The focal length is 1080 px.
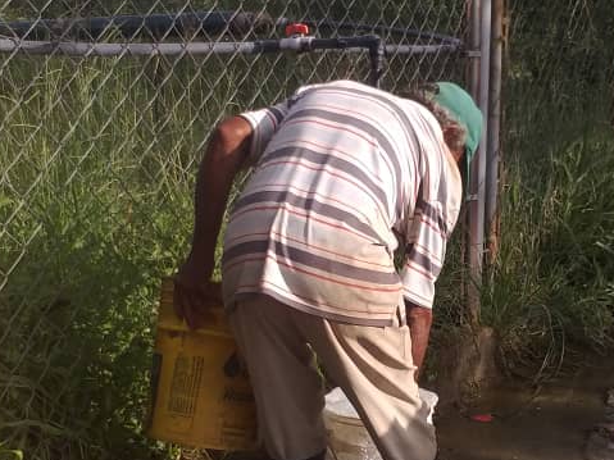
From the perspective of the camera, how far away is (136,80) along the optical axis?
4086 mm

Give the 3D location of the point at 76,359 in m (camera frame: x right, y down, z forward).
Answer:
(-0.68, 0.38, 3.25)

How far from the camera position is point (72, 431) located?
316cm

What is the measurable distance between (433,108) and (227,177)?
0.62 m

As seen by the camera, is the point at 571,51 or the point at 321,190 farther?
the point at 571,51

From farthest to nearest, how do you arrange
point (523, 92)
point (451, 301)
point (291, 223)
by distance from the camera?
point (523, 92) > point (451, 301) > point (291, 223)

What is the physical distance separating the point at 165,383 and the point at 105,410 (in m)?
0.37

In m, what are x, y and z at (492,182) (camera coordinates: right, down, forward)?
(0.88, -0.22, 5.11)

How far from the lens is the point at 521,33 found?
20.2ft

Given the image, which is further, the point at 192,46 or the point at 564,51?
the point at 564,51

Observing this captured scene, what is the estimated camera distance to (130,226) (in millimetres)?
3784

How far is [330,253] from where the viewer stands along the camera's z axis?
271 cm

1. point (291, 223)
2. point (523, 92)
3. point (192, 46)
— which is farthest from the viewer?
point (523, 92)

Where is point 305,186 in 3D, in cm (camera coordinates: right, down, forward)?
(0, -11, 275)

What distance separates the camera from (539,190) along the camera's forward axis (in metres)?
5.98

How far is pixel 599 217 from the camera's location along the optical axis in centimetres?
608

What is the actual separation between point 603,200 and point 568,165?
30 centimetres

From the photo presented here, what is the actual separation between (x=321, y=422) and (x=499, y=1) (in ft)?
8.03

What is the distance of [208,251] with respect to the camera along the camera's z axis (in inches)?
116

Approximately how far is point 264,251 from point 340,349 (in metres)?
0.32

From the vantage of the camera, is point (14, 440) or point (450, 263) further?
point (450, 263)

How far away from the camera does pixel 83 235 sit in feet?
11.5

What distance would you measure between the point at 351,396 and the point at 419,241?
1.52 ft
